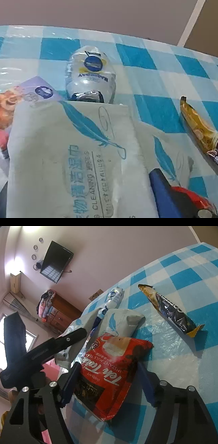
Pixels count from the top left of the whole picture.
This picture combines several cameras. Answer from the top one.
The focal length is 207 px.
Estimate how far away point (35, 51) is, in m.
0.262
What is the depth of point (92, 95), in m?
0.197
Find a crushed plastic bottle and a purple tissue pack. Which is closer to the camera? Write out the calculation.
Crushed plastic bottle: at (89, 75), depth ~ 21.4 cm
Purple tissue pack: at (5, 116), depth ~ 16.1 cm
Compare the depths: 16.1 < 21.4
Closer to the camera: purple tissue pack
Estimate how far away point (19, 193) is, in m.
0.081
